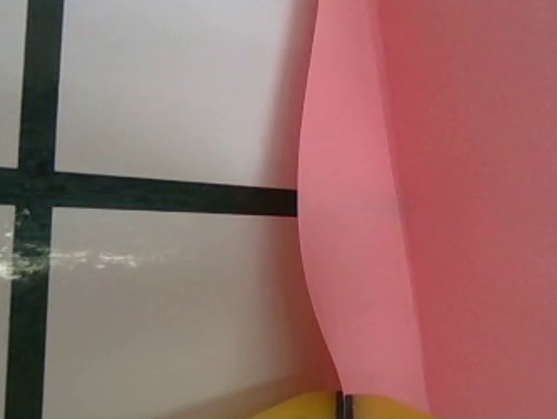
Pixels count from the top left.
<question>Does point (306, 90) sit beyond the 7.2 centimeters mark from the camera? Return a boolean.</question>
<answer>True</answer>
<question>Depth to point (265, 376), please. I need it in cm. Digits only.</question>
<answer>9.5</answer>
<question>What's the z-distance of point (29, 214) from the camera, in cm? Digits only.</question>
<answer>7.4</answer>
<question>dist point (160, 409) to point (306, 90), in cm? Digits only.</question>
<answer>4.9</answer>
